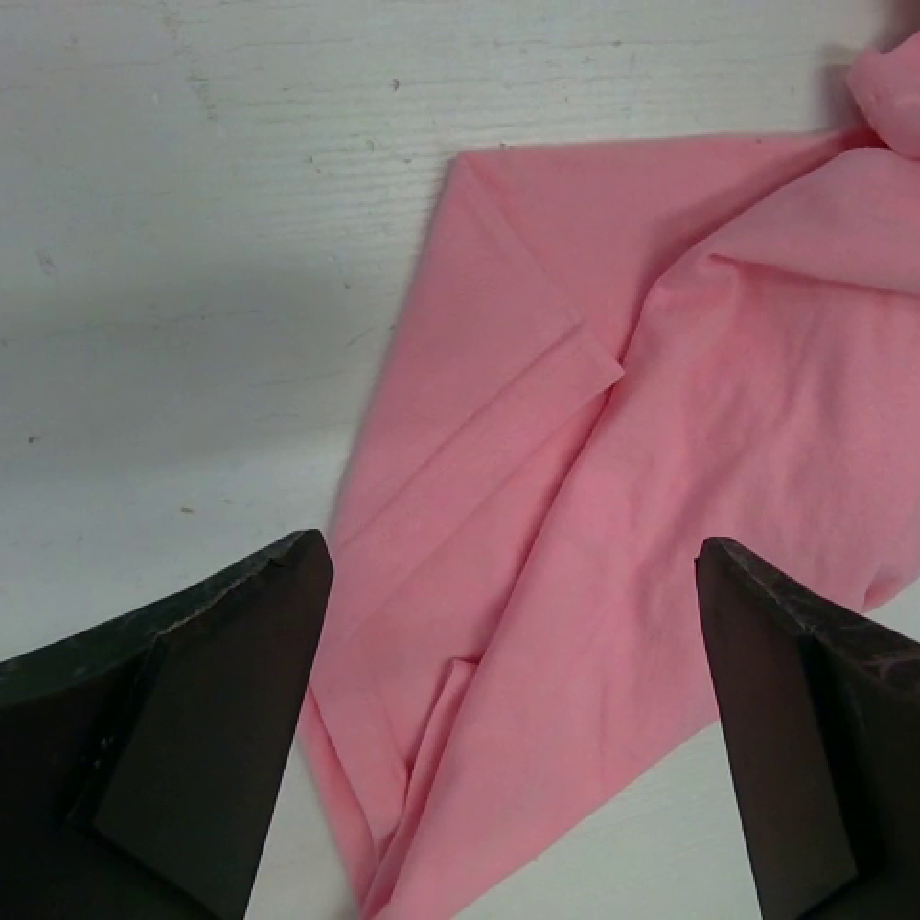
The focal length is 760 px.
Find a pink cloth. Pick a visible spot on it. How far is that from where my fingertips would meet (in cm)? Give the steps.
Where the fingertips would meet: at (508, 552), depth ≈ 14.9 cm
Pink cloth: at (815, 349), depth ≈ 27.8 cm
Forward = object depth - fingertip depth = 27.8 - 14.9 = 12.9 cm
Right of the fingertips ≈ 10.9 cm
Down from the fingertips ≈ -6.0 cm
Distance = sqrt(forward^2 + right^2 + down^2) = sqrt(12.9^2 + 10.9^2 + (-6.0)^2) = 17.9 cm
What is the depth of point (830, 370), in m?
0.28
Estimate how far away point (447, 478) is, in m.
0.26
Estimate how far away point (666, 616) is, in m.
0.28
